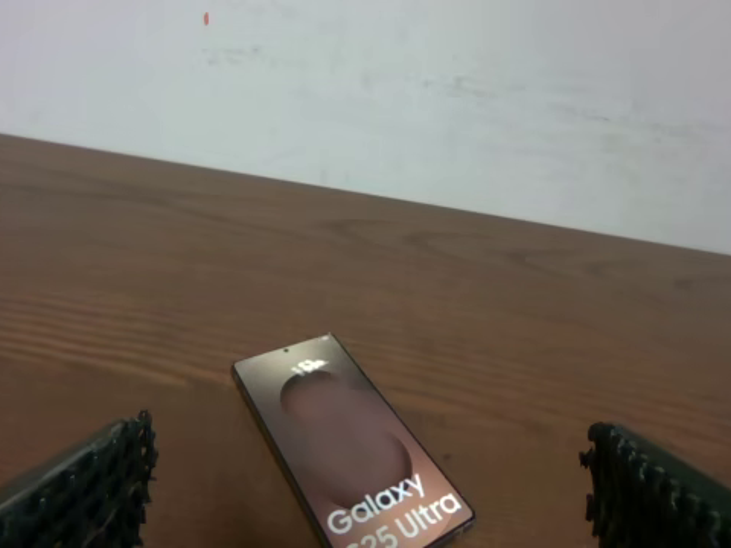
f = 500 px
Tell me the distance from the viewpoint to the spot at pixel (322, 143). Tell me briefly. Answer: The distance between the lens and the spot at pixel (322, 143) is 23.1 inches.
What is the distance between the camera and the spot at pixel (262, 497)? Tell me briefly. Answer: Along the camera's viewing axis, the spot at pixel (262, 497) is 10.3 inches out.
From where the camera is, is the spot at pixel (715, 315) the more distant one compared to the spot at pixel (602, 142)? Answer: Nope
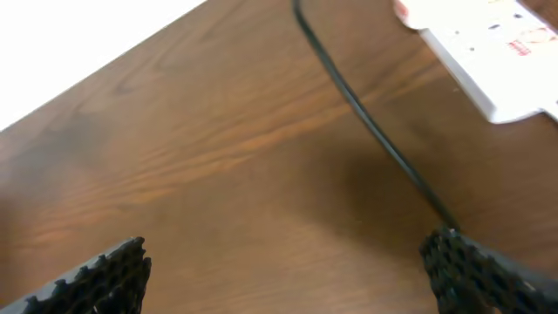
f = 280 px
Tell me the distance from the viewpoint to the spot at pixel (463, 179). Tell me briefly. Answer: The distance between the lens and the spot at pixel (463, 179) is 8.2 inches.
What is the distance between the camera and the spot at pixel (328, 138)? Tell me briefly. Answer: Along the camera's viewing axis, the spot at pixel (328, 138) is 10.7 inches out.
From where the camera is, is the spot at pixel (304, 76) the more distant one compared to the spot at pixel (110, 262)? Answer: Yep
